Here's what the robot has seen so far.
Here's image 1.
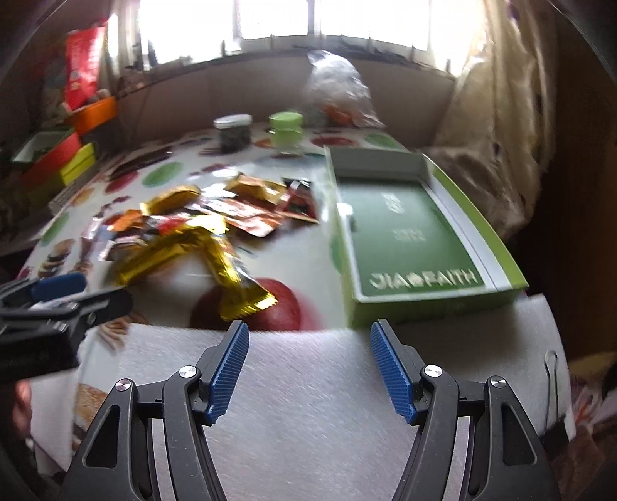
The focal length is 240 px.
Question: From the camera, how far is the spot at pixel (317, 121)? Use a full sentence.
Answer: The range from the camera to the spot at pixel (317, 121) is 500 mm.

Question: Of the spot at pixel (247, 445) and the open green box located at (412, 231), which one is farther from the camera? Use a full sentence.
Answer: Of the open green box located at (412, 231) and the spot at pixel (247, 445), the camera is farther from the open green box located at (412, 231).

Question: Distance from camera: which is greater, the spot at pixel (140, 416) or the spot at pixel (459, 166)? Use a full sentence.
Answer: Of the spot at pixel (140, 416) and the spot at pixel (459, 166), the one farther from the camera is the spot at pixel (459, 166).

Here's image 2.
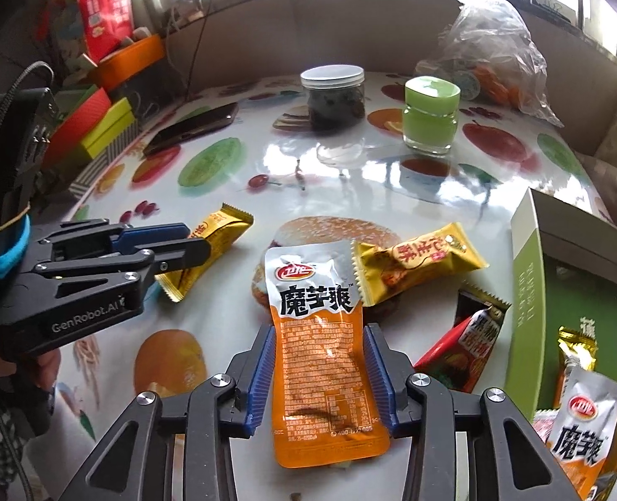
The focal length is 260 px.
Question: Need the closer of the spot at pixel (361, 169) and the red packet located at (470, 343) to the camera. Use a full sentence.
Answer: Between the spot at pixel (361, 169) and the red packet located at (470, 343), the one more in the foreground is the red packet located at (470, 343).

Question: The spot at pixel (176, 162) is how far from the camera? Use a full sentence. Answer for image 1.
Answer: From the lens, the spot at pixel (176, 162) is about 381 mm away.

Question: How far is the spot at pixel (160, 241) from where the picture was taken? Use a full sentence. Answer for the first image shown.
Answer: The spot at pixel (160, 241) sits 160 mm from the camera.

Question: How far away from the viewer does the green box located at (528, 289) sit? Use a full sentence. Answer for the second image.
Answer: The camera sees the green box located at (528, 289) at a depth of 101 mm.

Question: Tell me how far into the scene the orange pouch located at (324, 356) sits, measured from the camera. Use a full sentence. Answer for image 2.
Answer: In camera coordinates, the orange pouch located at (324, 356) has a depth of 116 mm.

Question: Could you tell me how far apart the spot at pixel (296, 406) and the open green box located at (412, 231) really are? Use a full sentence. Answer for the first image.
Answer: The open green box located at (412, 231) lies at a distance from the spot at pixel (296, 406) of about 189 mm.

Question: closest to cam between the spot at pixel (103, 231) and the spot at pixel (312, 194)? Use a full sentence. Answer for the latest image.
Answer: Of the spot at pixel (103, 231) and the spot at pixel (312, 194), nearest the camera position is the spot at pixel (103, 231).

